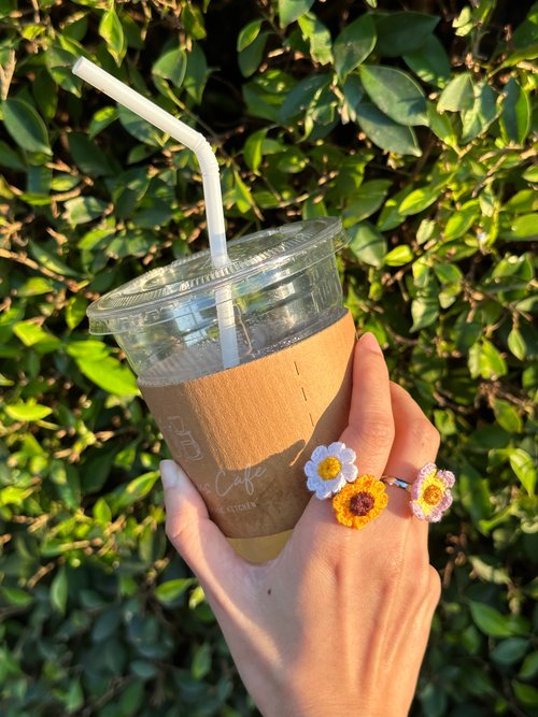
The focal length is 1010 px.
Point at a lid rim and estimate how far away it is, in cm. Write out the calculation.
Location: (222, 271)
Opposite edges: (86, 312), (342, 228)
Size in pixels = √((342 - 86)² + (312 - 228)²) = 269 px
Physical size ≈ 9.7 cm
Distance = focal length · physical size / size in pixels = 1010 · 9.7 / 269 = 36.4 cm
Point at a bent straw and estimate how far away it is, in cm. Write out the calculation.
Location: (207, 180)
Opposite edges: (84, 57), (237, 364)
Size in pixels = √((237 - 84)² + (364 - 57)²) = 343 px
Physical size ≈ 12.2 cm
Distance = focal length · physical size / size in pixels = 1010 · 12.2 / 343 = 35.9 cm
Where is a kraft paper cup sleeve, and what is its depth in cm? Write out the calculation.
Location: (259, 430)
Opposite edges: (201, 492), (352, 318)
Size in pixels = √((352 - 201)² + (492 - 318)²) = 230 px
Physical size ≈ 8.4 cm
Distance = focal length · physical size / size in pixels = 1010 · 8.4 / 230 = 36.9 cm
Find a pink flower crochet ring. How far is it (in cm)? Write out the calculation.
Location: (427, 491)
Opposite edges: (383, 475), (451, 502)
Size in pixels = √((451 - 383)² + (502 - 475)²) = 73 px
Physical size ≈ 2.7 cm
Distance = focal length · physical size / size in pixels = 1010 · 2.7 / 73 = 37.4 cm
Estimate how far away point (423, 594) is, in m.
0.391
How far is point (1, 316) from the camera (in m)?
0.472
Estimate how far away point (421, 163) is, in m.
0.441
